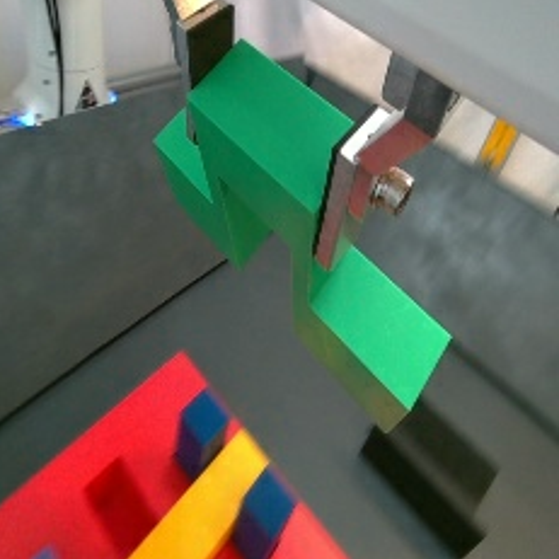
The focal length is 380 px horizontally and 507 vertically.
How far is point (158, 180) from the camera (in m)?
0.510
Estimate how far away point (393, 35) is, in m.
0.066
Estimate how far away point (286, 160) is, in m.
0.129
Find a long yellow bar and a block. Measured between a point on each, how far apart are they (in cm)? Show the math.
Long yellow bar: pixel (202, 523), depth ~ 28.2 cm
Block: pixel (202, 424), depth ~ 29.9 cm
Offset across the image ~ 5.1 cm
Depth offset = 29.9 - 28.2 = 1.7 cm
Total distance = sqrt(offset across the image**2 + depth offset**2) = sqrt(5.1**2 + 1.7**2) = 5.4 cm
